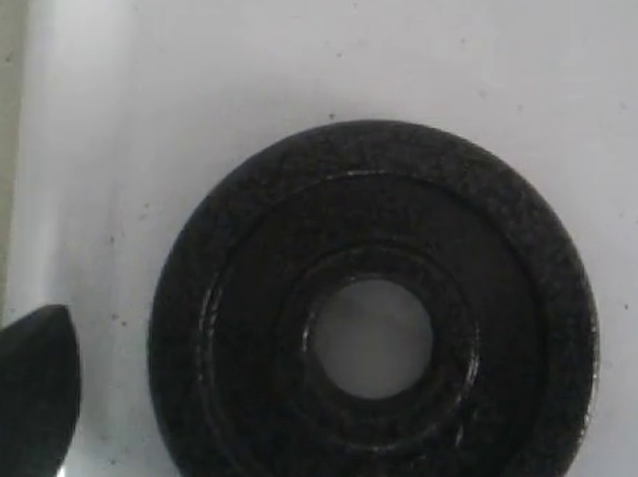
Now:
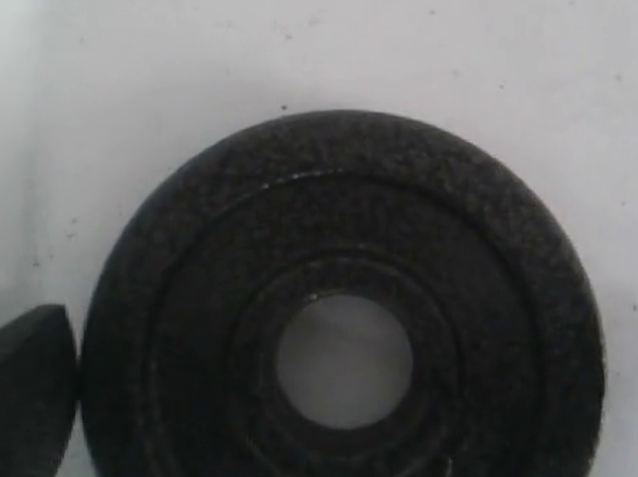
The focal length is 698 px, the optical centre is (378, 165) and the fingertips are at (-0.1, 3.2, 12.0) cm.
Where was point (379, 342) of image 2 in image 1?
[405, 323]
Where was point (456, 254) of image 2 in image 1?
[476, 248]
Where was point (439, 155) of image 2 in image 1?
[466, 162]
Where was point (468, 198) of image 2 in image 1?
[489, 200]
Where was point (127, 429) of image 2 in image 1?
[188, 383]
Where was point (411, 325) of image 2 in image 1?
[433, 308]
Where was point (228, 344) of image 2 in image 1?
[276, 316]
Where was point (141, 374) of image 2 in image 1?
[202, 338]
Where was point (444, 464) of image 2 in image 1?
[456, 430]
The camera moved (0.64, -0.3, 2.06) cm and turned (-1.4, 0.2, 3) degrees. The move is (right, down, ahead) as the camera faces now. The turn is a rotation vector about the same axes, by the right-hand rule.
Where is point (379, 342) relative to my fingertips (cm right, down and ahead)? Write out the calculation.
Same point in image 1: (405, 323)
Lens distortion: small
Without the rotation = (405, 323) rotated by (1.4, -0.2, -3) degrees = (410, 304)
Parallax in y = 304 − 342 = -38 px
Pixels from centre = 304 − 165 = 139 px
Depth = (focal length × move down − pixels from centre × move ahead) / parallax = (698 × (-0.3) − 139 × 2.06) / (-38) = (-209.4 − 286.34) / (-38) = -495.74 / (-38) = 13.0 cm
Right of the camera = (x − centre x) × depth / focal length = (379 − 378) × 13.0 / 698 = 0.0 cm
Down from the camera = (y − centre y) × depth / focal length = (342 − 165) × 13.0 / 698 = 3.3 cm
From the fingertips = (right, down, depth) − fingertips = (0.0, 3.3, 13.0) − (-0.1, 3.2, 12.0) = (0.1, 0.1, 1.0) cm
Between the fingers? maybe
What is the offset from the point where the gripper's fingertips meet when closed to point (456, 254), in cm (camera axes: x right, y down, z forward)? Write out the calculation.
Same point in image 1: (476, 248)
Lens distortion: small
Without the rotation = (476, 248) rotated by (1.4, -0.2, -3) degrees = (477, 226)
Parallax in y = 226 − 254 = -28 px
Pixels from centre = 226 − 165 = 61 px
Depth = (focal length × move down − pixels from centre × move ahead) / parallax = (698 × (-0.3) − 61 × 2.06) / (-28) = (-209.4 − 125.66) / (-28) = -335.06 / (-28) = 12.0 cm
Right of the camera = (x − centre x) × depth / focal length = (456 − 378) × 12.0 / 698 = 1.3 cm
Down from the camera = (y − centre y) × depth / focal length = (254 − 165) × 12.0 / 698 = 1.5 cm
From the fingertips = (right, down, depth) − fingertips = (1.3, 1.5, 12.0) − (-0.1, 3.2, 12.0) = (1.4, -1.7, 0.0) cm
Between the fingers? maybe
